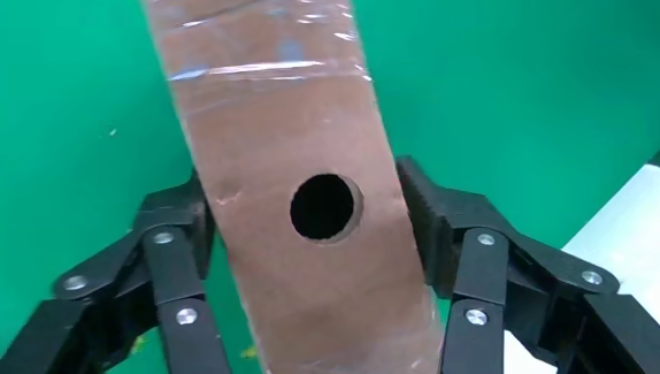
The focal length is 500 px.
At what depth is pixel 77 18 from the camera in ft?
1.041

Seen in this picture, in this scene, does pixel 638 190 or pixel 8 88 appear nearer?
pixel 8 88

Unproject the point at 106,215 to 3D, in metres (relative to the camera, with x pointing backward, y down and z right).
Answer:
(-0.348, 0.021, -0.162)

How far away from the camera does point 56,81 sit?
0.322 metres

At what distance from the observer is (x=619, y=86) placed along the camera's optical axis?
421 millimetres

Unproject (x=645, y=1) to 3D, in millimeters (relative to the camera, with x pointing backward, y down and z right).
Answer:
(-411, -146, 245)

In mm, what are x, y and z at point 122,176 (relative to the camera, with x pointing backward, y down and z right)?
(-346, -7, -149)

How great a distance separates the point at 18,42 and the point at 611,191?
1.530ft

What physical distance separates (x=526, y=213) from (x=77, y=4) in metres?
0.373

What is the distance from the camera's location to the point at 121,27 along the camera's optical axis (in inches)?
12.80

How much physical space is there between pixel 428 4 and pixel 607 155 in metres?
0.196

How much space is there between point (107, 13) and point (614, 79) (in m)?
0.390

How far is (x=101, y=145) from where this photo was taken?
0.338 m

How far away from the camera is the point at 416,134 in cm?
39.0

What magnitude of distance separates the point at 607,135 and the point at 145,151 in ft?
1.194

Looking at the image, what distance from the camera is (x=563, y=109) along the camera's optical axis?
41.4 cm

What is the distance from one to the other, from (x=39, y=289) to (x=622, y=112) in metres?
0.473

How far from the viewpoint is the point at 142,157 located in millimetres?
346

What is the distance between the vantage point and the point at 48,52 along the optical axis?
1.041 ft

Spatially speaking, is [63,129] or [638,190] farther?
[638,190]
